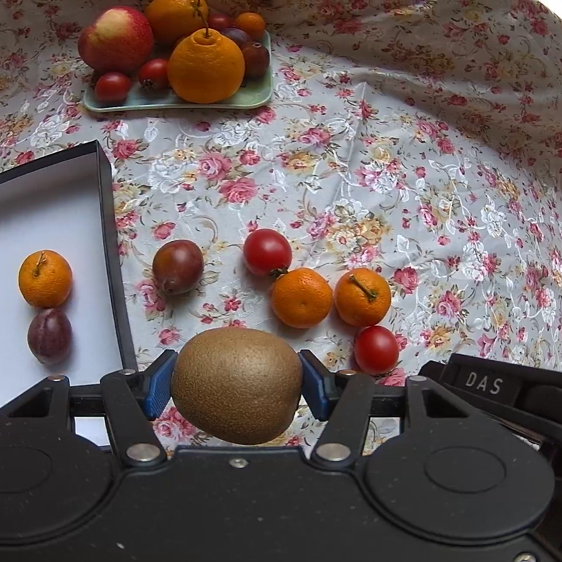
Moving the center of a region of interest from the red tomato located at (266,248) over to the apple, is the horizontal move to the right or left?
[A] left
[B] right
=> [A] left
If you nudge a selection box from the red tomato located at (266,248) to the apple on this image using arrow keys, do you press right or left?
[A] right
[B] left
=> [B] left
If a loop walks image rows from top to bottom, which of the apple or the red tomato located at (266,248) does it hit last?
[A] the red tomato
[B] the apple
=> [A] the red tomato
